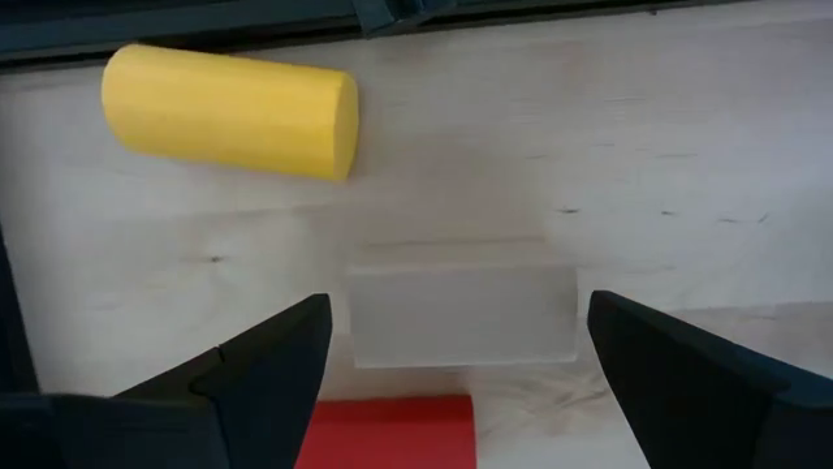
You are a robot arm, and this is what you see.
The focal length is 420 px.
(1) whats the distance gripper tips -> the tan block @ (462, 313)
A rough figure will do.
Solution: 1 centimeter
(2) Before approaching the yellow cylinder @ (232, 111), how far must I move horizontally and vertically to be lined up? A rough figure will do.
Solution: 6 centimeters to the left, 5 centimeters up
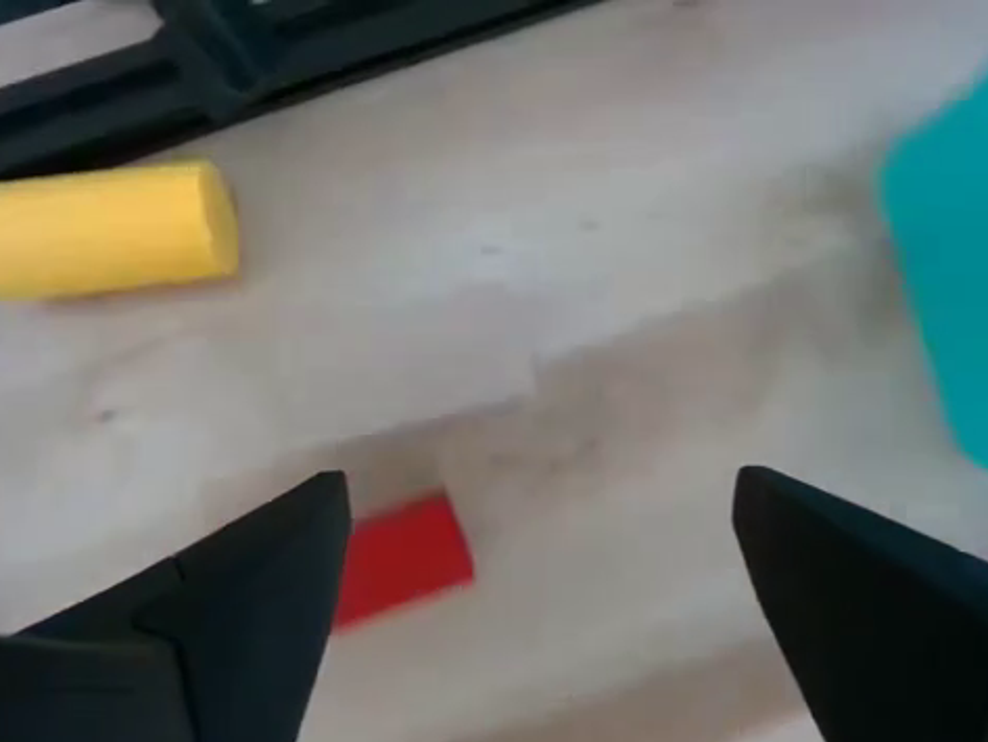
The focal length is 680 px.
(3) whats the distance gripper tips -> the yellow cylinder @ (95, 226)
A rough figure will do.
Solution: 13 centimeters
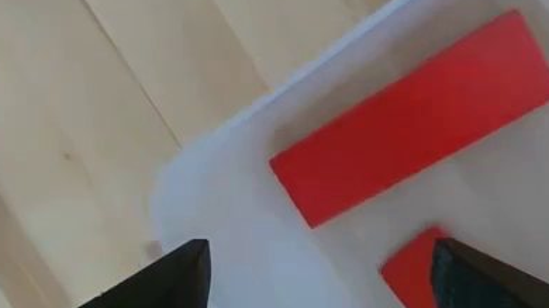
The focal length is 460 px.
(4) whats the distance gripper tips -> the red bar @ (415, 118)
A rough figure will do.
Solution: 6 centimeters
